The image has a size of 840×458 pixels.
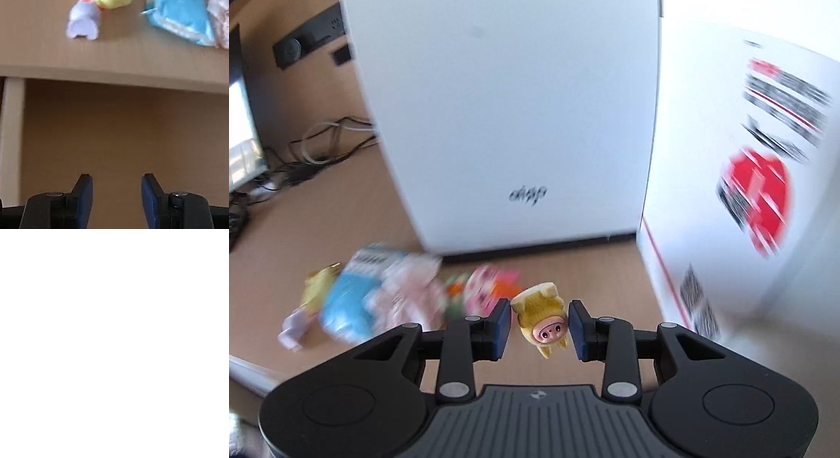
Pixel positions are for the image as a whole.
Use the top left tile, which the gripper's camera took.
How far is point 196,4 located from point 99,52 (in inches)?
4.37

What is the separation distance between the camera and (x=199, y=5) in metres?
0.278

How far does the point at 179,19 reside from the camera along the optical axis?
268 millimetres

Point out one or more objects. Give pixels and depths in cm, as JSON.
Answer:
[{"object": "blue wipes pack", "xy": [178, 6], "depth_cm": 26.9}, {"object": "wooden drawer", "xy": [135, 133], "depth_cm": 36.6}]

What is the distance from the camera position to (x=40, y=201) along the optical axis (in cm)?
9.3

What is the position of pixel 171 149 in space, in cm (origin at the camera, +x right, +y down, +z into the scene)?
(7.1, 4.3, 36.8)

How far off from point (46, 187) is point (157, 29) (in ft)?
0.661

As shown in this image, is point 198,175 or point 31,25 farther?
point 198,175

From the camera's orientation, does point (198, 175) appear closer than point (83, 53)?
No

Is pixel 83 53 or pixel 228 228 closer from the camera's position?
pixel 228 228

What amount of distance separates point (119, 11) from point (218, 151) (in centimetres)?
22.6

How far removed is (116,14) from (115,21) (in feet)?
0.042

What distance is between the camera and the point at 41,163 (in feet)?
1.016

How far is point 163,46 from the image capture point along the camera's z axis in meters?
0.289

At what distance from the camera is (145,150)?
0.357m

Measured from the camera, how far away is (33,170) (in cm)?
30.2

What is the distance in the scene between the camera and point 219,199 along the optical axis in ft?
1.136

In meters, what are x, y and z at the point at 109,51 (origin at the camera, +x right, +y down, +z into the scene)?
(-0.004, -0.057, 0.264)
